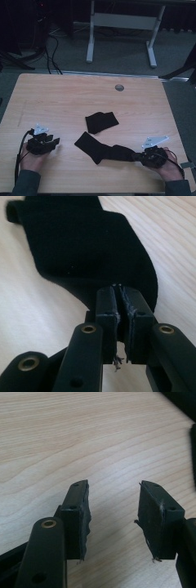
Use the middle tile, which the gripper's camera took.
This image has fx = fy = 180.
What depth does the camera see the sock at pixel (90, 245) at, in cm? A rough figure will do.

15

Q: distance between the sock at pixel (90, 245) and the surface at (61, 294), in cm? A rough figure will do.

5

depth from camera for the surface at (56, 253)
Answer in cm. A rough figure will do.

15

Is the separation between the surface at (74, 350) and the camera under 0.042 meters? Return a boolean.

false

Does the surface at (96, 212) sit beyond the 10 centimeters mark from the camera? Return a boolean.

true

